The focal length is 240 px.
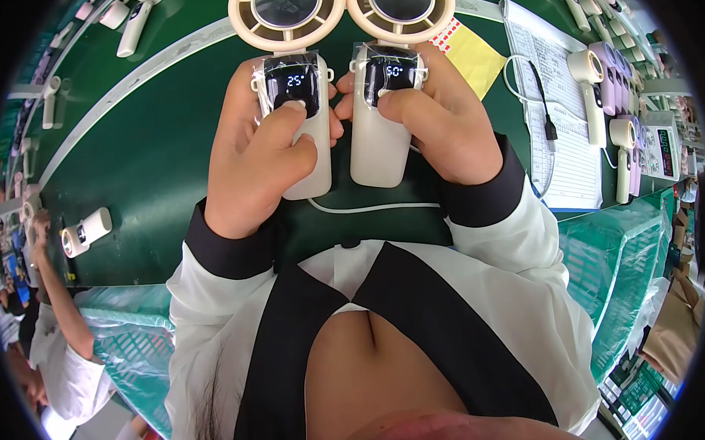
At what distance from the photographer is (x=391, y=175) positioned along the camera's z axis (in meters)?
0.18

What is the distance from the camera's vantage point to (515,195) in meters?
0.16

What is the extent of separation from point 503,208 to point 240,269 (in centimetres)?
21.8

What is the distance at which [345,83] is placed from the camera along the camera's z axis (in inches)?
5.71

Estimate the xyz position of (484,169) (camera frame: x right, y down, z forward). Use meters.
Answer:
(0.087, -0.034, 0.137)

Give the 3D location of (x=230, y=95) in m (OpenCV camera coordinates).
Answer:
(-0.073, -0.076, 0.116)

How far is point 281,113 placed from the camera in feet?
0.36

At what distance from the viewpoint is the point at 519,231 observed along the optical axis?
177 mm

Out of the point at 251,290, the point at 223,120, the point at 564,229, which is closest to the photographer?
the point at 223,120

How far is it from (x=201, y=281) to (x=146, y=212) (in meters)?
0.17

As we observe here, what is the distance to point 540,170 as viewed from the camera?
0.24 m

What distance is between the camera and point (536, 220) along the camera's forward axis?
7.25 inches

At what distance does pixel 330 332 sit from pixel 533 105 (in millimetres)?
358

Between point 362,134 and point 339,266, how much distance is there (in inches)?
4.42

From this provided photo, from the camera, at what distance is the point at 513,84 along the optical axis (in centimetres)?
21.9

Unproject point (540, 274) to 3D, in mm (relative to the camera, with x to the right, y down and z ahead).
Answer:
(199, 55, 189)

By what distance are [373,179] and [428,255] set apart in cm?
8.6

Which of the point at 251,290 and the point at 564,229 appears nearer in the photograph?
the point at 251,290

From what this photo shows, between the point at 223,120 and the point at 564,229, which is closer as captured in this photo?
the point at 223,120

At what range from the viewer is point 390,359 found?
16.7cm

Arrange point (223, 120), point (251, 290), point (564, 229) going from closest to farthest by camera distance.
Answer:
1. point (223, 120)
2. point (251, 290)
3. point (564, 229)

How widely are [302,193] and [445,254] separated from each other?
139mm
